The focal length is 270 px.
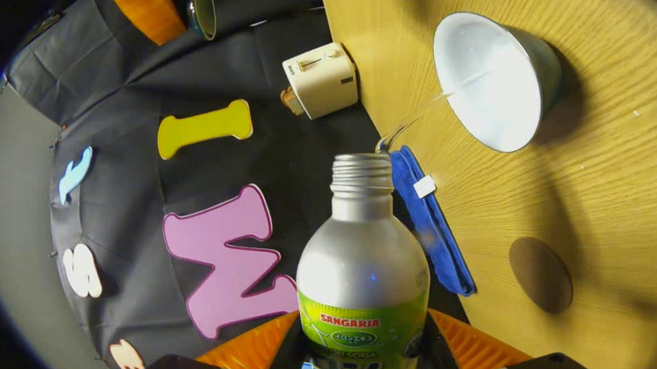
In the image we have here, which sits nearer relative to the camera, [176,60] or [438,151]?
[438,151]

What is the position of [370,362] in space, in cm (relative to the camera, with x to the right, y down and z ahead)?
(1.4, 8.3, 8.5)

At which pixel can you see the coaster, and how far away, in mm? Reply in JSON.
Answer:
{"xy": [540, 275], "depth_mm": 171}

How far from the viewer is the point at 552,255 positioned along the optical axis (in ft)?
0.487

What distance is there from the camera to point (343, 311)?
0.086 m

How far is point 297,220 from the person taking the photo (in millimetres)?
635

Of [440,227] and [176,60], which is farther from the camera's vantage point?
[176,60]

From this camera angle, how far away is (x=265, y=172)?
67.5cm

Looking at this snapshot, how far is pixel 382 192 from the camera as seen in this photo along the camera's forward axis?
104 millimetres

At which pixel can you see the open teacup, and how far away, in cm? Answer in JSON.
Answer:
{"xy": [495, 82], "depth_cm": 10.0}

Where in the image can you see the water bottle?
[362,290]

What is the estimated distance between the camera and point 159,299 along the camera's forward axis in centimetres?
53.9

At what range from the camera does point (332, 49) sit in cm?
61.7

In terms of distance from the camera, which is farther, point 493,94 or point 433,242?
point 433,242

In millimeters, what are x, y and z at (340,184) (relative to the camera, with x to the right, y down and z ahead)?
(5, 0, 106)

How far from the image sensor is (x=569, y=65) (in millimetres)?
77

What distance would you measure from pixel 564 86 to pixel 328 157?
61.4cm

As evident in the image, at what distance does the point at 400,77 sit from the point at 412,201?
0.272m

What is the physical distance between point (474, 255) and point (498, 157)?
21.3 cm

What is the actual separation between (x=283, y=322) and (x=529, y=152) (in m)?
0.203
